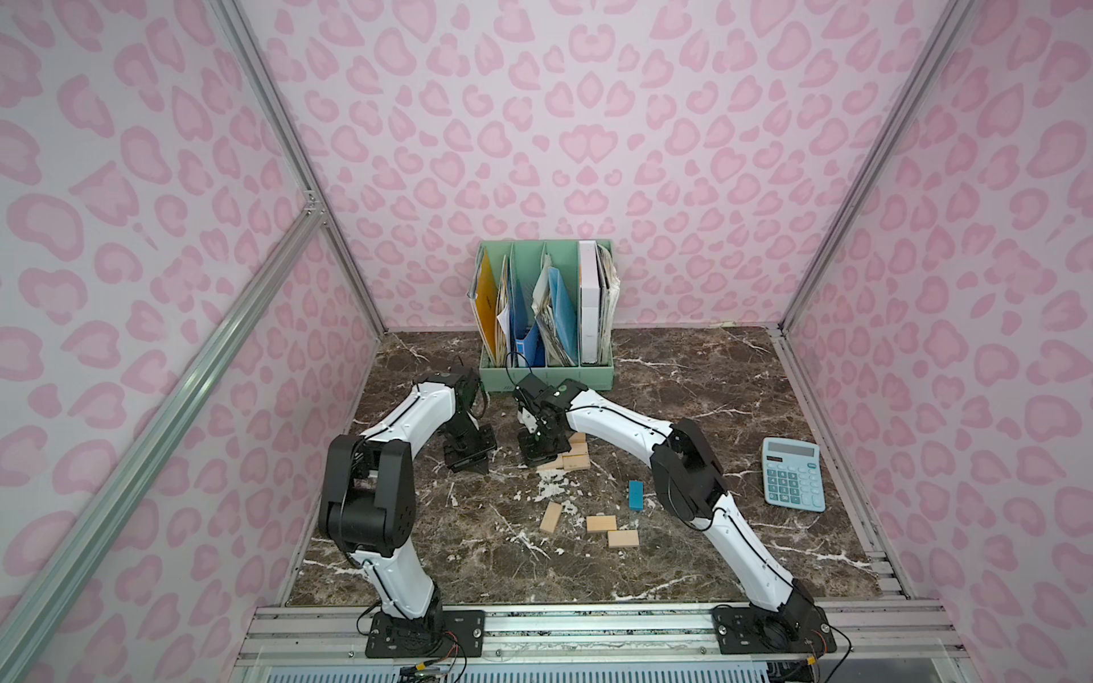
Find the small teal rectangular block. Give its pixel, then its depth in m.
(637, 489), 0.916 m
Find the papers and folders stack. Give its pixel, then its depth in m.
(532, 312), 0.957 m
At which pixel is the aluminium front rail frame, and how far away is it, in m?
(296, 641), 0.752 m
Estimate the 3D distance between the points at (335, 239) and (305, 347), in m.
0.27
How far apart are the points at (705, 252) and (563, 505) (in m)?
0.71
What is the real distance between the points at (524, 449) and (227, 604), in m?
0.56
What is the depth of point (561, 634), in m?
0.76
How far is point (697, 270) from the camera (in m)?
1.13
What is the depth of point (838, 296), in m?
1.06
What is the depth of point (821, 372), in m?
1.14
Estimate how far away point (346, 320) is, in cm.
111.9
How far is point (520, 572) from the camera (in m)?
0.82
